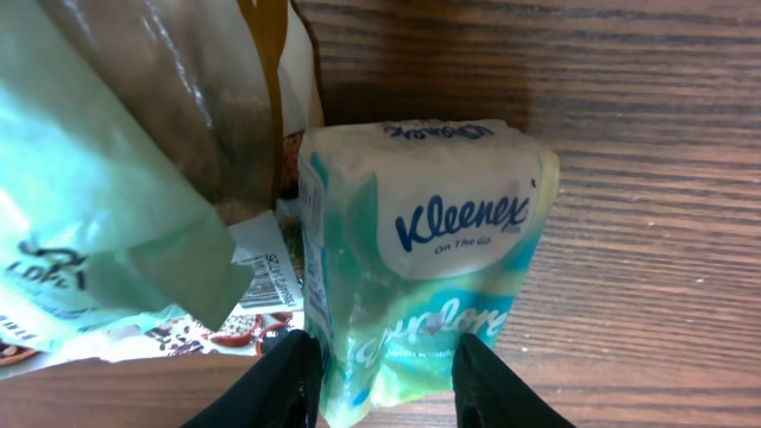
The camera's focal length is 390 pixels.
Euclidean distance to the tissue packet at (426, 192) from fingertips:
5cm.
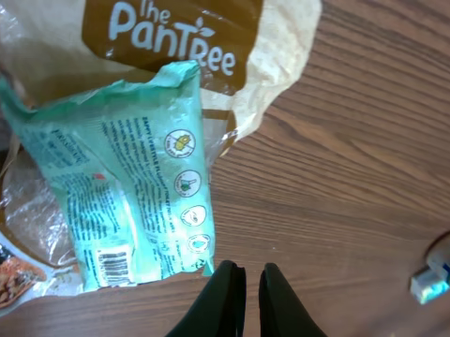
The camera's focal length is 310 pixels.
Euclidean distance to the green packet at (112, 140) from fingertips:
7cm.
